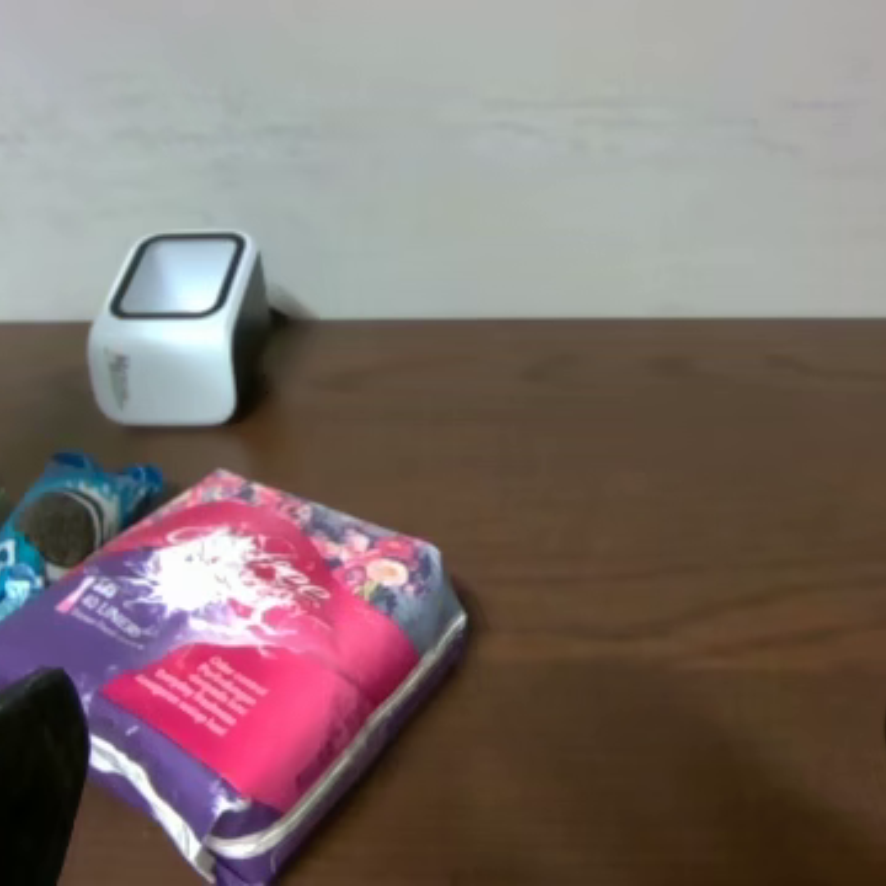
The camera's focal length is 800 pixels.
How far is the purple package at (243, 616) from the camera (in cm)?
27.0
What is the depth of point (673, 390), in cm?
50.5
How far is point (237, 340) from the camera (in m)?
0.471
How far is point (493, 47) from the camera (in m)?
0.511
